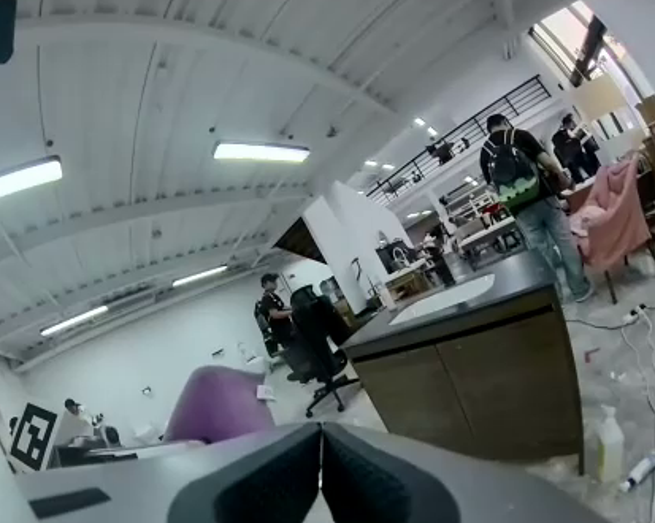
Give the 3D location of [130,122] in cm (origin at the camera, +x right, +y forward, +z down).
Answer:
(-155.4, 153.4, -120.2)

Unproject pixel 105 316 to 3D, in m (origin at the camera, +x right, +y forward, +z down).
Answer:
(-4.337, 3.554, 0.875)

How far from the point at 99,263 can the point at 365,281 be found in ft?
14.772

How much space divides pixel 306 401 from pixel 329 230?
337.8cm

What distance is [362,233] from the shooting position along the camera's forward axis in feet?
13.204

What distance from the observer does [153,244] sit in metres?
3.264

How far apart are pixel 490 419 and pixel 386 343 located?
1.568 ft

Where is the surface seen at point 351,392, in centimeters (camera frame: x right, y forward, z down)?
(25.1, 218.2, 131.8)

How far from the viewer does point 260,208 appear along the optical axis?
4.376 metres

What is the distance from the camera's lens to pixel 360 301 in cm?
467.1

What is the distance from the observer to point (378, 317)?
3.945 ft

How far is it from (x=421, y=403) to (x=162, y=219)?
3586mm

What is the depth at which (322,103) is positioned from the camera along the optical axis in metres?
2.682

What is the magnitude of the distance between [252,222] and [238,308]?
1937 mm

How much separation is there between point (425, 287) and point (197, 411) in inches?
123.34

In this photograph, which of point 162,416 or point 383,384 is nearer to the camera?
point 383,384

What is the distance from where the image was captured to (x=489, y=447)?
633 millimetres

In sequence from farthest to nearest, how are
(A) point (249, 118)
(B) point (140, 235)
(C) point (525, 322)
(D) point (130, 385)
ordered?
(D) point (130, 385) → (B) point (140, 235) → (A) point (249, 118) → (C) point (525, 322)

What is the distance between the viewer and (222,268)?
16.035 feet

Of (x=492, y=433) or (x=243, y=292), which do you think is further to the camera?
(x=243, y=292)

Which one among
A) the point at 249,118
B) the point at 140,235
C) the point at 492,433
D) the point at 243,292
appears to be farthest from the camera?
the point at 243,292

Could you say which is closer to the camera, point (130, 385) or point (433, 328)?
point (433, 328)

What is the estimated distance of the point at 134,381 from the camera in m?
3.440
